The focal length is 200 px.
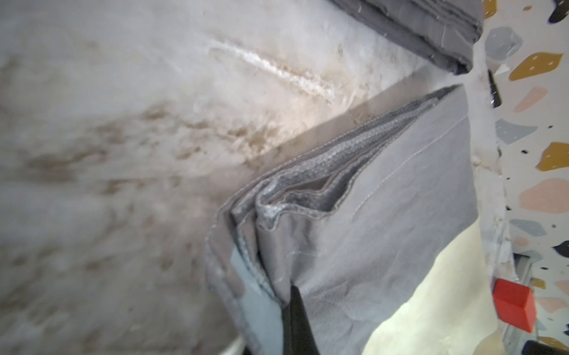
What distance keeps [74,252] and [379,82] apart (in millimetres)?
162

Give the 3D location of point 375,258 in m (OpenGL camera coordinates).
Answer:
(0.056, -0.044, -0.120)

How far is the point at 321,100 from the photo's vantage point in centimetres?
10.4

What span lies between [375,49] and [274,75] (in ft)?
0.25

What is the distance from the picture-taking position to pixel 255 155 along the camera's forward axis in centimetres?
8.7

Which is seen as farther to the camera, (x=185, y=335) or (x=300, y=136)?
(x=300, y=136)

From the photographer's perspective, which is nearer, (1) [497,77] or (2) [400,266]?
(2) [400,266]

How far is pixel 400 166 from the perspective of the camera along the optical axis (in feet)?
0.42

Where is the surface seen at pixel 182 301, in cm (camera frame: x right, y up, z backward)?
(-3.7, -4.2, -7.5)

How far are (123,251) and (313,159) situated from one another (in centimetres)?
8.3

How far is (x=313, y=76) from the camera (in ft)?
0.33

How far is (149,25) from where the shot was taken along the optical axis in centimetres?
6.7

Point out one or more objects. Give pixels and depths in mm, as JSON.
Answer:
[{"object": "pillowcase", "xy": [385, 231], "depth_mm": 124}]

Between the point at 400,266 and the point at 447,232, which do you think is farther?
the point at 447,232

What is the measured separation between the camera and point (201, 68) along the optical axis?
0.07 m

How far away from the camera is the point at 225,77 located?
79 mm

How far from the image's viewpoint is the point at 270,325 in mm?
69

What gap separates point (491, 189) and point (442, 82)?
0.17 m
